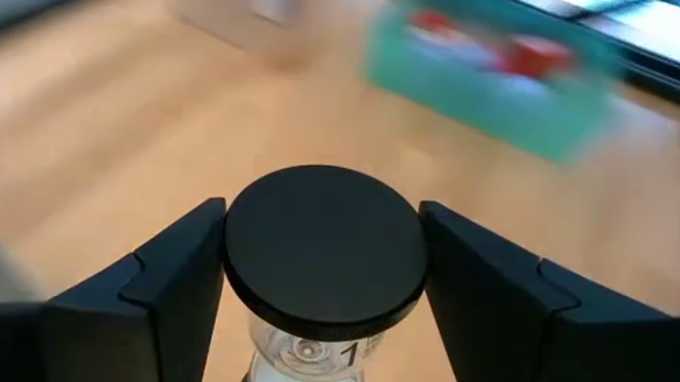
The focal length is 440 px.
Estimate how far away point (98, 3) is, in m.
0.567
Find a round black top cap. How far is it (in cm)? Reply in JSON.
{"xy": [324, 262], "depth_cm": 9.2}
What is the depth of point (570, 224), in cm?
41.7
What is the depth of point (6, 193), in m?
0.365
